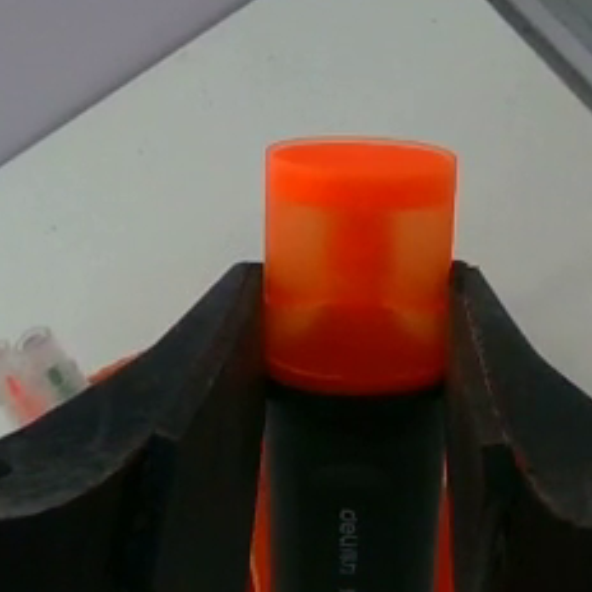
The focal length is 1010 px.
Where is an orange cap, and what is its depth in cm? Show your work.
Position in the image: (358, 210)
Edge pixels: (356, 394), (362, 142)
Apparent span = √((362 − 356)² + (394 − 142)²) = 252 px
Real span ≈ 3.3 cm
Depth = focal length × real span ÷ apparent span = 1010 × 3.3 ÷ 252 = 13.2 cm
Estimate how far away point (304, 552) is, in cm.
13.9
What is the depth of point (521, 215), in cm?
37.2
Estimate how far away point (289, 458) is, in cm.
13.4
